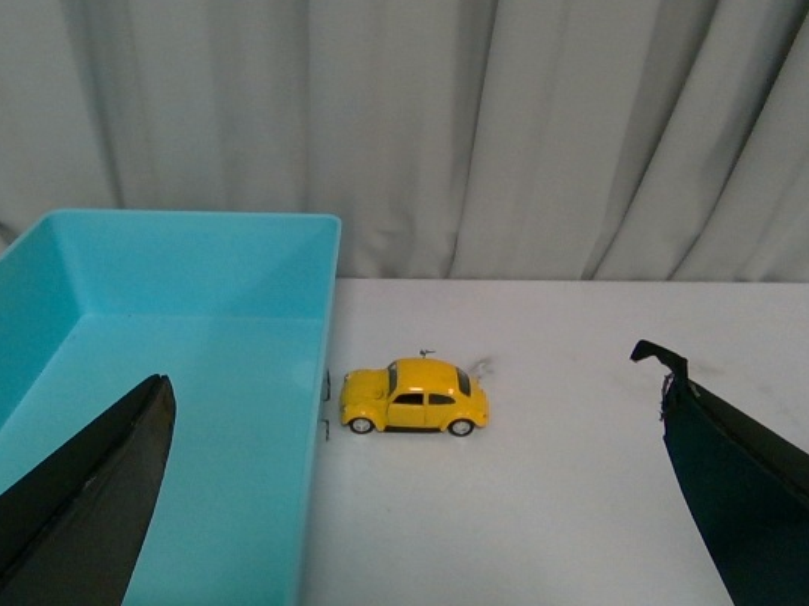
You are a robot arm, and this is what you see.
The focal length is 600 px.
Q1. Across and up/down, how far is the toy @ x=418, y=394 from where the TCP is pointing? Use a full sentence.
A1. Before approaching the toy @ x=418, y=394, the arm must first move 37 millimeters right and 220 millimeters down.

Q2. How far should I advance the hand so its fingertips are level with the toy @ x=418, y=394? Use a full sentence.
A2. In the gripper's forward direction, the gap from the tips to the toy @ x=418, y=394 measures 231 millimeters.

